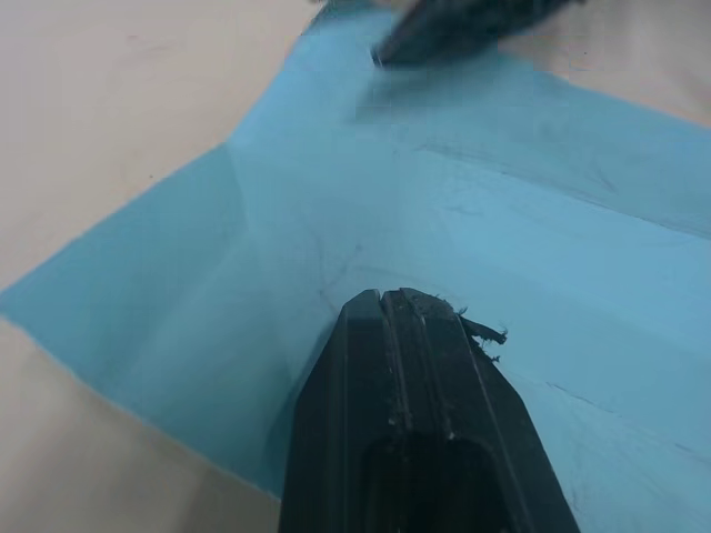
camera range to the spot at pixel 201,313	96 millimetres
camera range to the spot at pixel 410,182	120 millimetres
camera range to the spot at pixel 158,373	87 millimetres
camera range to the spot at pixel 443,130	126 millimetres
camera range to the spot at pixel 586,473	85 millimetres
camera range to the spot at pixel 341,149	122 millimetres
